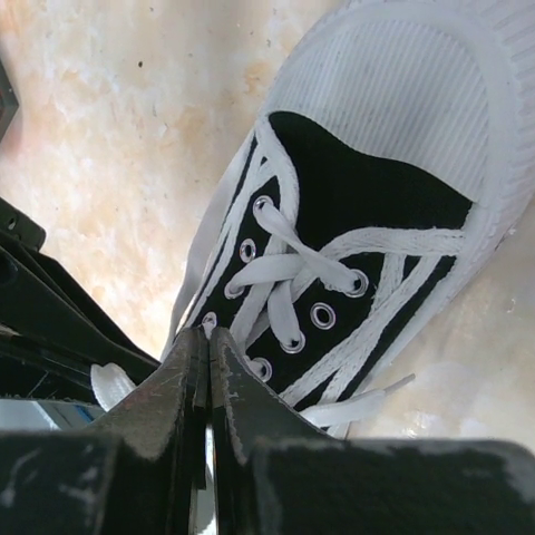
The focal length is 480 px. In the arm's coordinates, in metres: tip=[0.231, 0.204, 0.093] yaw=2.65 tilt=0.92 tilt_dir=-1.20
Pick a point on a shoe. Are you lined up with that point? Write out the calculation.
Shoe: pixel (376, 188)
Going straight down, the gripper lands at: (251, 317)
Error right in the picture ≈ 0.031 m
Error up in the picture ≈ 0.045 m
Picture right, in the arm's axes = (cos(yaw), sin(yaw)) = (cos(2.65), sin(2.65)) = (-0.882, 0.472)
Picture up, in the arm's axes = (-sin(yaw), cos(yaw)) = (-0.472, -0.882)
Move = error right × picture right + error up × picture up = 0.031 × (-0.882, 0.472) + 0.045 × (-0.472, -0.882) = (-0.049, -0.025) m
New position = tip + move = (0.231, 0.204) + (-0.049, -0.025) = (0.182, 0.179) m
Length of the move = √((-0.049)² + (-0.025)²) = 0.055 m
Lined up (within 0.02 m)? 0.055 ≥ 0.02, so no
